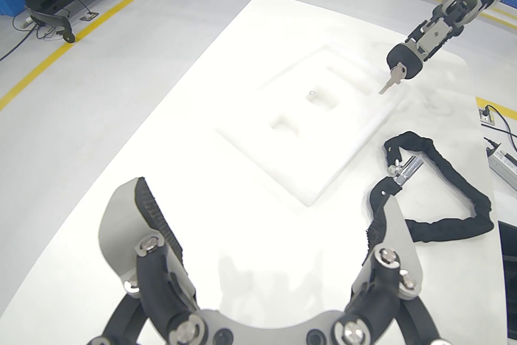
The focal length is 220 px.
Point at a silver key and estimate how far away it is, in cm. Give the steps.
Location: (399, 72)
Edges: (380, 94), (404, 66)
Size in the image = sqrt((404 - 380)^2 + (94 - 66)^2) = 37 px
Actual size: about 5.8 cm
Depth = focal length * actual size / size in the image = 220 * 5.8 / 37 = 34.5 cm
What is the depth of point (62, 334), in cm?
21.5
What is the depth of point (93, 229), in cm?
26.6
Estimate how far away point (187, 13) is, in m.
1.630
